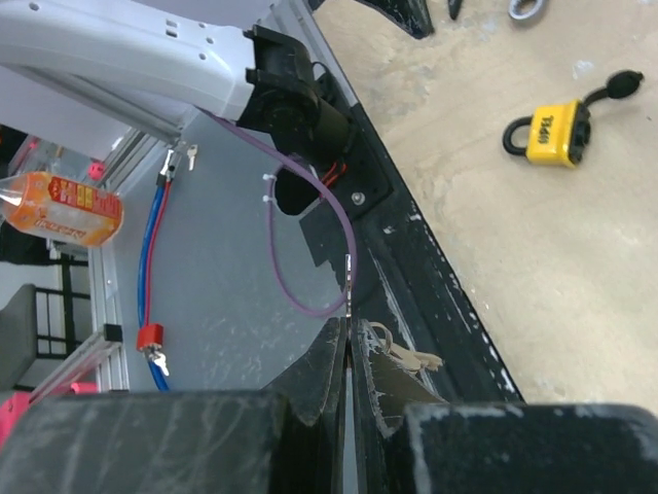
Of the spot at 1,321 and the spot at 636,101, the shallower in depth is the spot at 636,101.
The estimated depth of the spot at 8,294 from the camera is 2373 mm.
The estimated distance from the spot at 577,175 to the spot at 1,321 is 2603 mm.
In camera coordinates, the spot at 59,43 has a depth of 325 mm.
From the viewpoint of this photo, the spot at 457,159 is 414 mm away.
In camera coordinates, the spot at 577,175 has a depth of 341 mm.
The vector from the spot at 636,101 to the spot at 210,298 has a length of 501 mm.
The depth of the spot at 210,298 is 588 mm.
